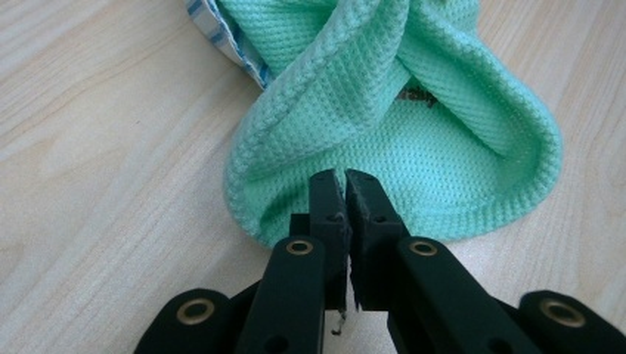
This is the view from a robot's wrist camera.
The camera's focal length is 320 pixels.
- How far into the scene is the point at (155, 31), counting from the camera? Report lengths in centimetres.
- approx. 13.2 cm
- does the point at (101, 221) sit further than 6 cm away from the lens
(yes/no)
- yes
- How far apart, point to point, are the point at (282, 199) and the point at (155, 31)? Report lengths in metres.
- approx. 0.095 m
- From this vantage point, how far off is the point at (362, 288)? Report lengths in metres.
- approx. 0.075 m
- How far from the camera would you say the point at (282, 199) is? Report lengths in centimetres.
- approx. 9.7 cm
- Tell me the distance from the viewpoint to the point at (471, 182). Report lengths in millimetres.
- approx. 107 mm
